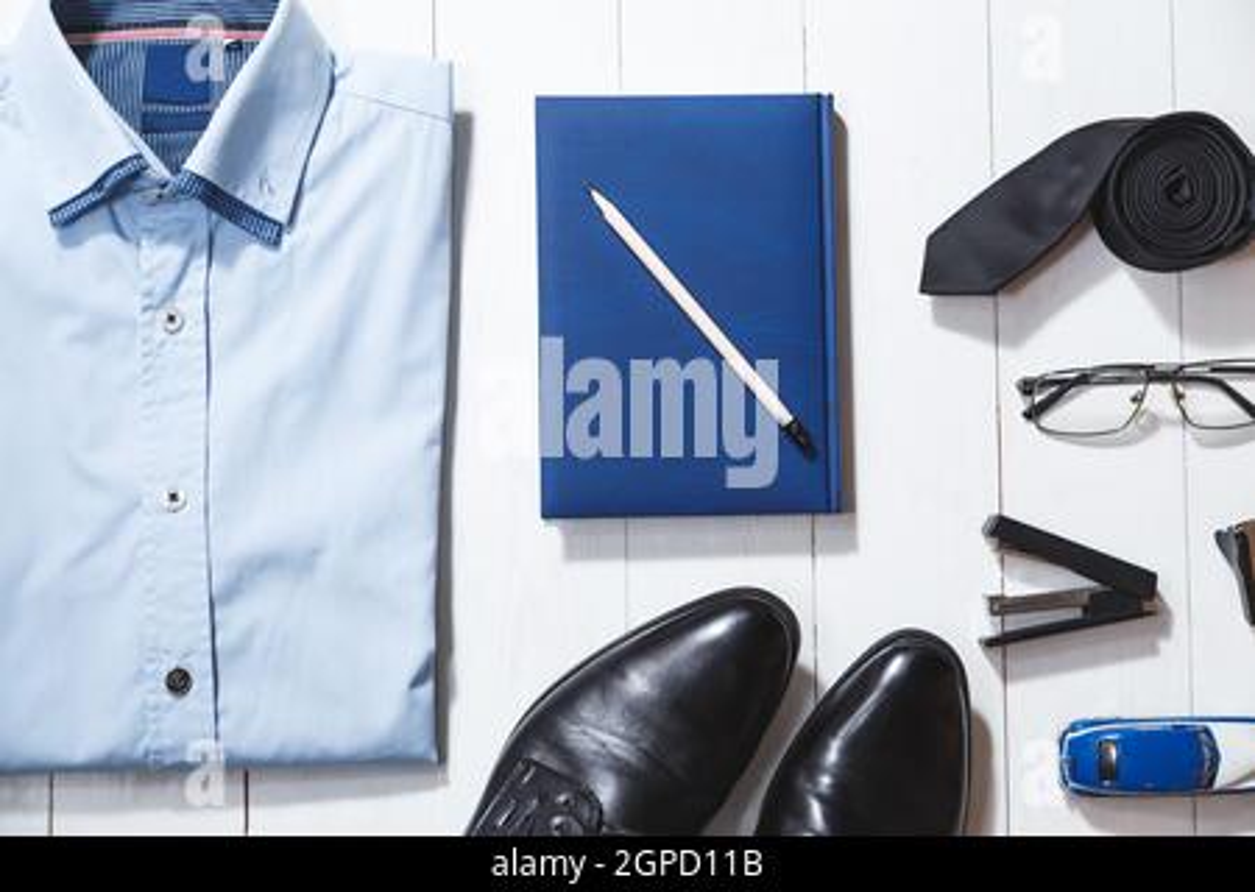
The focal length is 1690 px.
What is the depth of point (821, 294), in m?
0.857
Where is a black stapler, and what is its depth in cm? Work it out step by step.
Pixel: (1091, 600)
Edges: (985, 533), (1155, 603)
Size in pixels = √((1155 - 985)² + (603 - 533)²) = 184 px
Real size ≈ 9.4 cm
Distance from the camera = focal length · real size / size in pixels = 1690 · 9.4 / 184 = 86.3 cm
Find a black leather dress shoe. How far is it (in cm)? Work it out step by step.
Pixel: (648, 726)
Edges: (472, 834), (796, 623)
Size in pixels = √((796 - 472)² + (834 - 623)²) = 387 px
Real size ≈ 19.4 cm
Distance from the camera = focal length · real size / size in pixels = 1690 · 19.4 / 387 = 84.7 cm
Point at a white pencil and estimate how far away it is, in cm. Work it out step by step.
Pixel: (704, 321)
Edges: (589, 188), (812, 455)
Size in pixels = √((812 - 589)² + (455 - 188)²) = 348 px
Real size ≈ 17.5 cm
Distance from the camera = focal length · real size / size in pixels = 1690 · 17.5 / 348 = 85.0 cm
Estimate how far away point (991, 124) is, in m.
0.880
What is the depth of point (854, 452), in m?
0.876
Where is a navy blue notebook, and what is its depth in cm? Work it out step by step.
Pixel: (648, 347)
Edges: (681, 514), (693, 101)
Size in pixels = √((693 - 681)² + (514 - 101)²) = 413 px
Real size ≈ 20.8 cm
Distance from the camera = focal length · real size / size in pixels = 1690 · 20.8 / 413 = 85.1 cm
